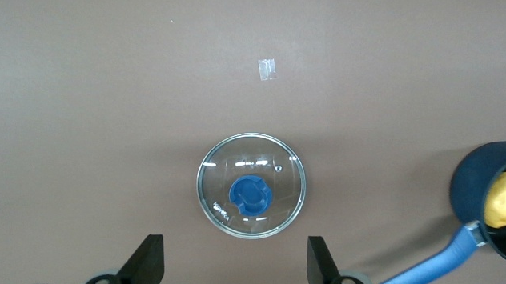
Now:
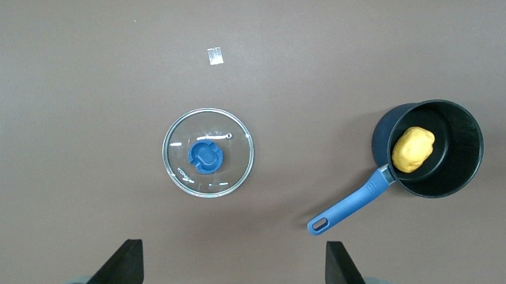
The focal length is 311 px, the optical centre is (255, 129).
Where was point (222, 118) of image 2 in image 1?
[271, 145]
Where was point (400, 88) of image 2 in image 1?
[494, 121]
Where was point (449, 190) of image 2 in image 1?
out of view
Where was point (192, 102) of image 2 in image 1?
[235, 123]
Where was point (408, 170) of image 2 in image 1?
[497, 226]
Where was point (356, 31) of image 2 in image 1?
[445, 47]
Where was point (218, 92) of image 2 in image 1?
[267, 113]
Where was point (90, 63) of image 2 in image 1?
[115, 70]
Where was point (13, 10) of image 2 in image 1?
[27, 2]
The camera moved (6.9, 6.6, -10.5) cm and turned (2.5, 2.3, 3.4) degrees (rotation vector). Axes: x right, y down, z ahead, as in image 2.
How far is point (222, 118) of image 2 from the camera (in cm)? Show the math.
Same point in image 1: (271, 145)
Lens distortion: small
Without the rotation = (271, 145) rotated by (-2.5, -2.3, -3.4) degrees = (260, 158)
Parallax in y = 158 - 118 = 40 px
Pixels from centre = 158 - 129 = 29 px
Depth = (focal length * move down - pixels from centre * move ahead) / parallax = (311 * 6.6 - 29 * (-10.5)) / 40 = (2052.6 - (-304.5)) / 40 = 2357.1 / 40 = 58.9 cm
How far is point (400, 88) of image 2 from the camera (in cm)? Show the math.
Same point in image 1: (494, 121)
Lens distortion: small
Without the rotation = (494, 121) rotated by (-2.5, -2.3, -3.4) degrees = (474, 121)
Parallax in x = 474 - 400 = 74 px
Pixels from centre = 474 - 255 = 219 px
Depth = (focal length * move right - pixels from centre * move ahead) / parallax = (311 * 6.9 - 219 * (-10.5)) / 74 = (2145.9 - (-2299.5)) / 74 = 4445.4 / 74 = 60.1 cm
